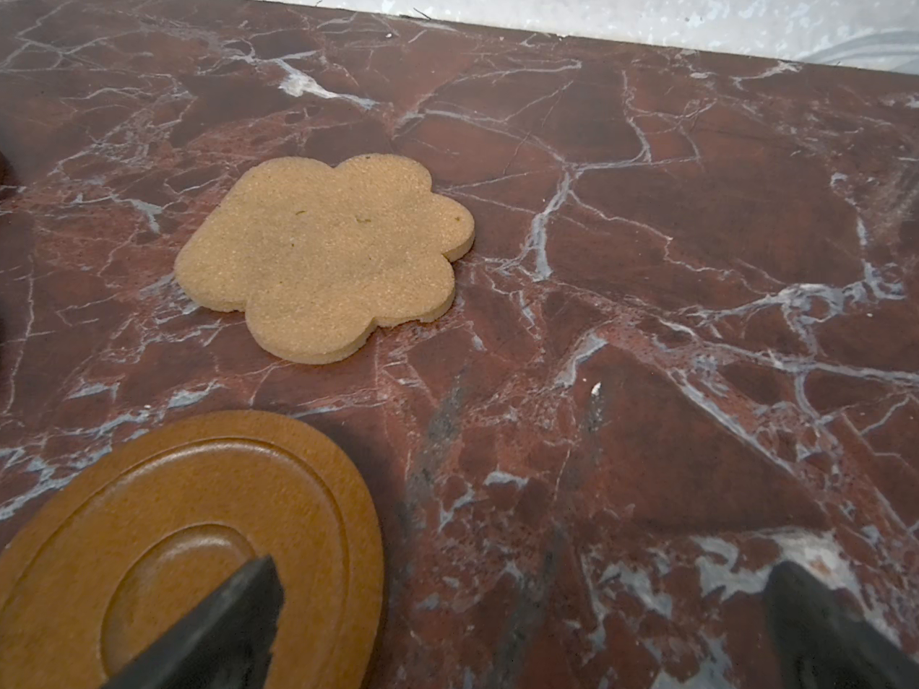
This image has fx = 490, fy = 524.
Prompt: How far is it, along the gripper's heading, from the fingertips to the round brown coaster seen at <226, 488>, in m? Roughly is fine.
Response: around 0.05 metres

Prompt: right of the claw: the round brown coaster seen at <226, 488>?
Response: no

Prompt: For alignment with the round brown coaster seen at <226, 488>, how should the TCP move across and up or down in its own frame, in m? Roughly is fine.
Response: left: 0.09 metres, down: 0.03 metres

